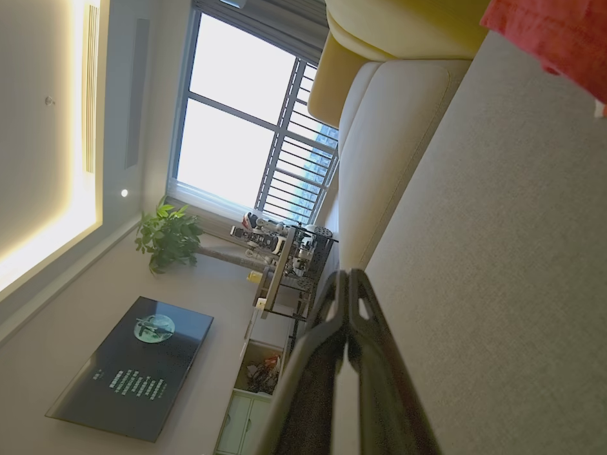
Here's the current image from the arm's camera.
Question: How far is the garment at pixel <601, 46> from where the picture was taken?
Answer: I'd say 13 centimeters.

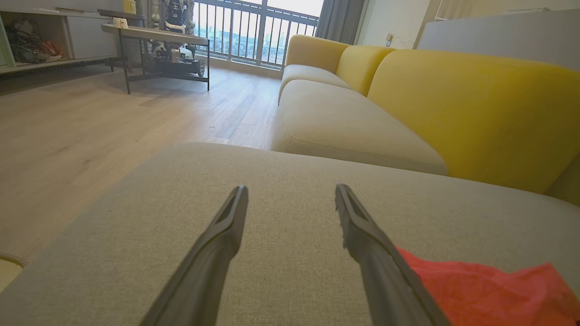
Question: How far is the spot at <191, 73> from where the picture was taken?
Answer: I'd say 252 centimeters.

